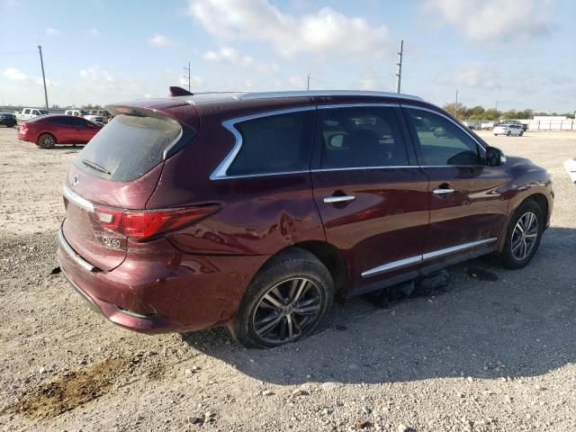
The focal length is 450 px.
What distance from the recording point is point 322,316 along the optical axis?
140 inches

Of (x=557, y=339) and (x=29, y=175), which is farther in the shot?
(x=29, y=175)

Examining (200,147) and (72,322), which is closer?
(200,147)

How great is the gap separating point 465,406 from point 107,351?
2.50 m

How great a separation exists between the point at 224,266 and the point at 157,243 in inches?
17.7

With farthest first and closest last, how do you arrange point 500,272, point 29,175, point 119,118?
point 29,175 > point 500,272 > point 119,118

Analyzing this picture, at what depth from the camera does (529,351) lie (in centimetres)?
342

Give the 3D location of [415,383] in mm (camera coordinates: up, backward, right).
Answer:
(-1124, -3025, 853)

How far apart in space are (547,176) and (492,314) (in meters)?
2.20

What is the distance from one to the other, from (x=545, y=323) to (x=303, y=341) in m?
2.11

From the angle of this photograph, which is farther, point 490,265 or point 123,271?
point 490,265

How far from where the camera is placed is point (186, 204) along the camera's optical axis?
2707 millimetres

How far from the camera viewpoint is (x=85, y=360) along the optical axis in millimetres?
3209

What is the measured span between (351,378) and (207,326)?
1036mm

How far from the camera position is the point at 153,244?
2.69 metres

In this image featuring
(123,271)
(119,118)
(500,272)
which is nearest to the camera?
(123,271)

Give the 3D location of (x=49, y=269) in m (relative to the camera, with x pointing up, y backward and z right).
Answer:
(-0.57, -4.77, -2.51)

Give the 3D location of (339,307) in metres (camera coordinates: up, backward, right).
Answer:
(-0.84, -4.14, 0.47)

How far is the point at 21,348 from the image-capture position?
332 cm

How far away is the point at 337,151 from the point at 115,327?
2.28m

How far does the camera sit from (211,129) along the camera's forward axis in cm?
292

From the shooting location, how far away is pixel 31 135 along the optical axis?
65.3 ft

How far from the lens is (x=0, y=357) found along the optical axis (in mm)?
3213
